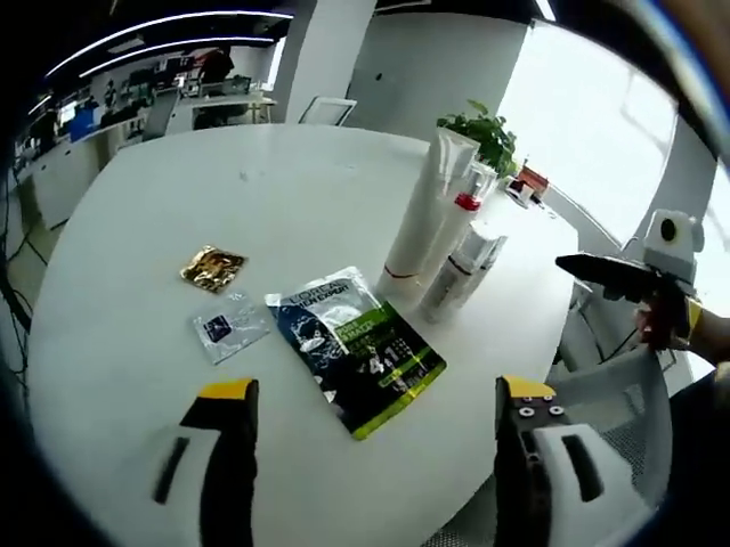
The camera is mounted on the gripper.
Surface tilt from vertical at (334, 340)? 88 deg
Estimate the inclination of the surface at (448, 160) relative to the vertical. 9 deg
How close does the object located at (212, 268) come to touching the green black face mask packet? 5 cm
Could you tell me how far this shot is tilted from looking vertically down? 49 deg
